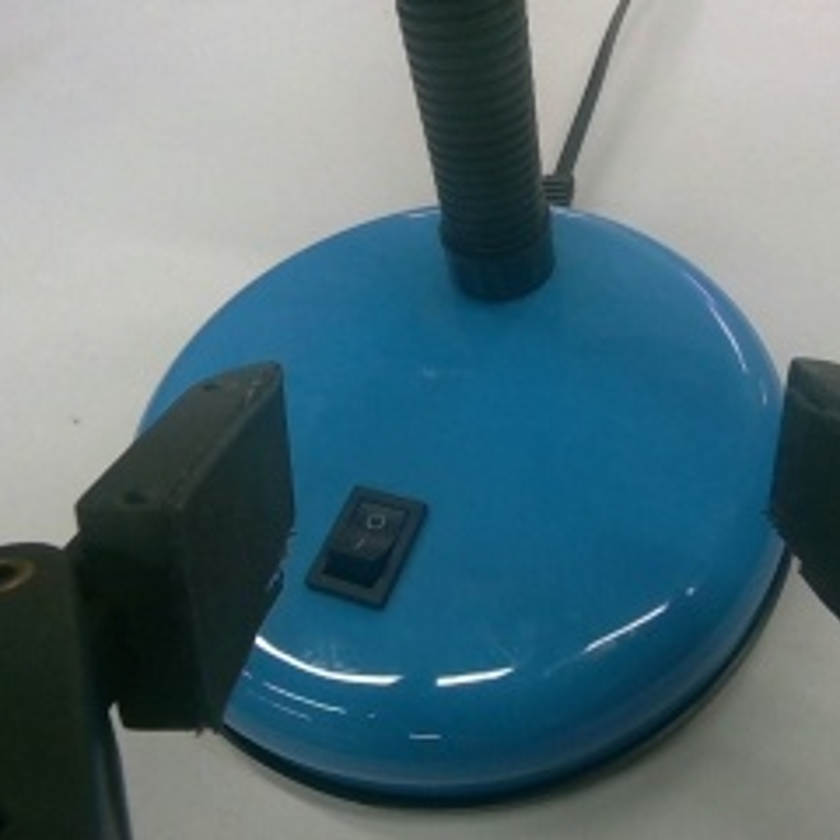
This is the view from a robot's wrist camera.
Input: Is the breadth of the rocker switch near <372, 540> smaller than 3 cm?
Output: yes
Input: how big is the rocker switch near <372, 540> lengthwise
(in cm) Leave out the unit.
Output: 2.1
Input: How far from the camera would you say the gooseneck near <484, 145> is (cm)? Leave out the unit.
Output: 14.3
